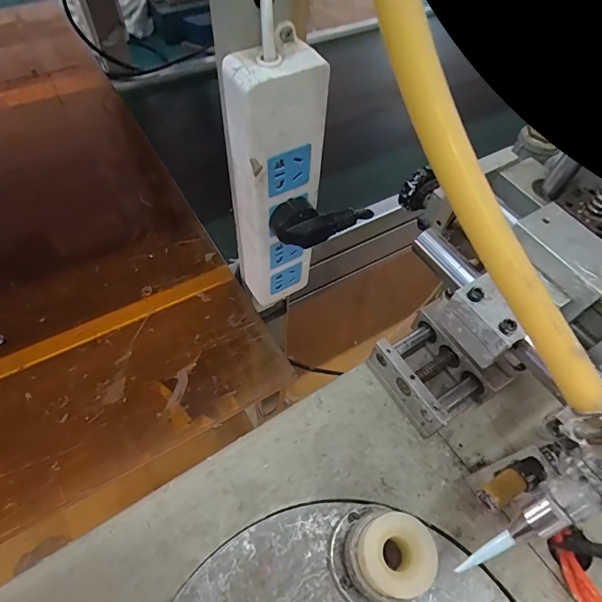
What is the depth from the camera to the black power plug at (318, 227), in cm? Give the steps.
Edge pixels: (281, 203), (370, 218)
Real span across the line of sight ≈ 6.7 cm
Span in the image = √((370 - 281)² + (218 - 203)²) = 90 px
Focal length ≈ 410 px
Distance = focal length × real span / span in the image = 410 × 6.7 / 90 = 30.5 cm
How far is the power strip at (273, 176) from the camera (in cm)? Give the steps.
Edge pixels: (276, 27), (298, 290)
Real span across the line of sight ≈ 20.9 cm
Span in the image = √((298 - 276)² + (290 - 27)²) = 264 px
Distance = focal length × real span / span in the image = 410 × 20.9 / 264 = 32.5 cm
